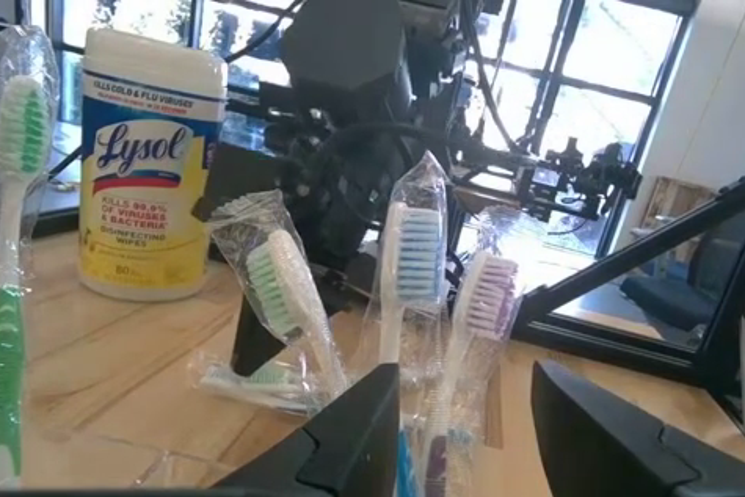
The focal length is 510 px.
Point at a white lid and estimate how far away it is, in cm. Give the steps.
Position in the image: (156, 60)
Endpoints: (151, 85), (162, 41)
Apparent size = sqrt((162 - 151)^2 + (85 - 41)^2) = 45 px
True size ≈ 3.5 cm
Depth = focal length * true size / apparent size = 510 * 3.5 / 45 = 39.7 cm
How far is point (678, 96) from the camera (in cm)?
413.2
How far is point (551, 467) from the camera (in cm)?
9.4
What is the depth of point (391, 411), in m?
0.088
